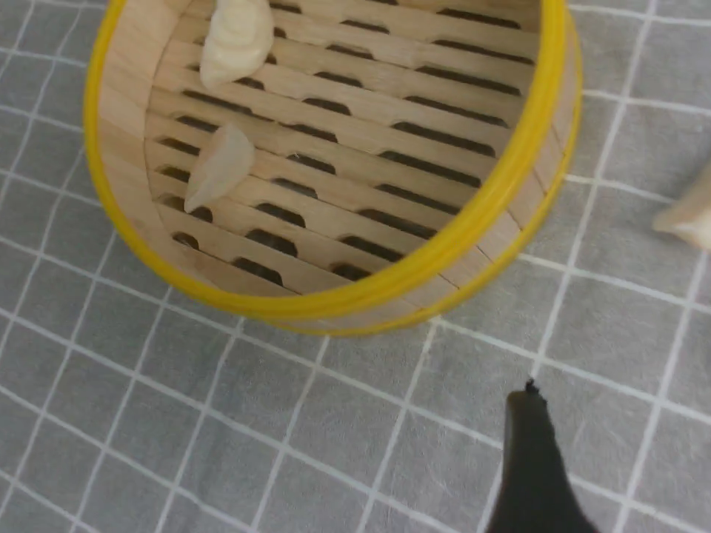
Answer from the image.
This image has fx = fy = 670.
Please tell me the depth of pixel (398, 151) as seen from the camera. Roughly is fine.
It's 12 inches away.
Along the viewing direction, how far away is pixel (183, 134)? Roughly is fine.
Maybe 14 inches.
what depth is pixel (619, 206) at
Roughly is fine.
Around 11 inches.
